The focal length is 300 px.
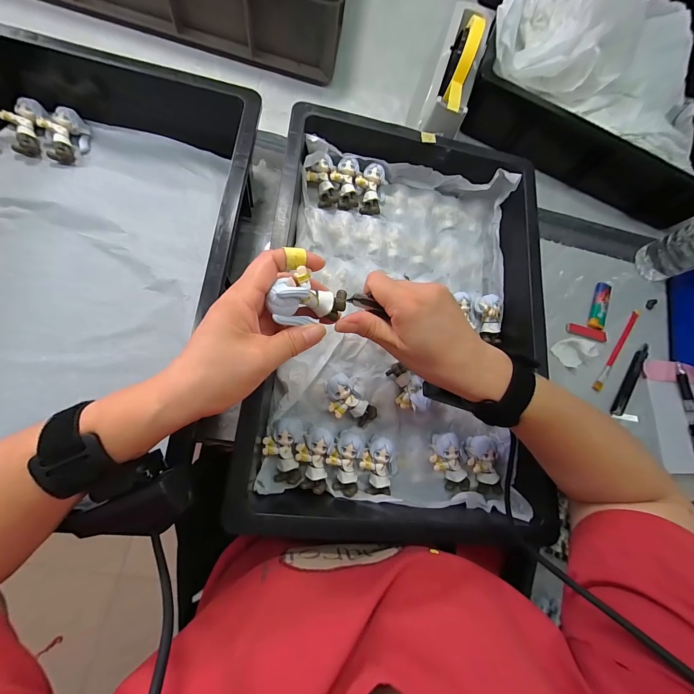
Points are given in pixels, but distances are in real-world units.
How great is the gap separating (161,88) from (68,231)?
21.7cm

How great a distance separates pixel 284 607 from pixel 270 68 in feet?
2.151

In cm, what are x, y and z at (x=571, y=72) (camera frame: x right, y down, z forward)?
(34.0, -41.5, 45.1)

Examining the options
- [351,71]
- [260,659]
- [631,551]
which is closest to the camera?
[260,659]

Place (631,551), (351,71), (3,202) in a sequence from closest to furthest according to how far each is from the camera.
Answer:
(631,551)
(3,202)
(351,71)

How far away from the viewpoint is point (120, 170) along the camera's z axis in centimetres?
36.1

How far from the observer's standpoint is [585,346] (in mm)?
422

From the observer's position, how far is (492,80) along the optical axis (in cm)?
42.4

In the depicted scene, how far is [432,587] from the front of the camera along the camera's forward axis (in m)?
0.219

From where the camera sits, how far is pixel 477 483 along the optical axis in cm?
34.4

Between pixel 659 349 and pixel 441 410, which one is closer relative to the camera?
pixel 441 410

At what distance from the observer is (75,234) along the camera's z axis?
33.7 centimetres

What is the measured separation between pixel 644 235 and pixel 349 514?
59.0cm

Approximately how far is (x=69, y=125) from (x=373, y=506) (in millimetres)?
544

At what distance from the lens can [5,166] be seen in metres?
0.334

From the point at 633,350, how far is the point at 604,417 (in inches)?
11.01

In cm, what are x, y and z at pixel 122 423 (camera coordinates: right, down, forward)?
(-12.6, 4.3, 16.8)

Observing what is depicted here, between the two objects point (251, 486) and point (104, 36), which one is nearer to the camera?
point (251, 486)

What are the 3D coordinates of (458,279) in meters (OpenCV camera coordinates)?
(0.146, -0.089, 0.389)

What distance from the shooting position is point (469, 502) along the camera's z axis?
1.027 feet

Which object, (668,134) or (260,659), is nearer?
(260,659)

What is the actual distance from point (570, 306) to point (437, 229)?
0.235m

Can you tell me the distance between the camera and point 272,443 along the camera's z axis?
296 millimetres
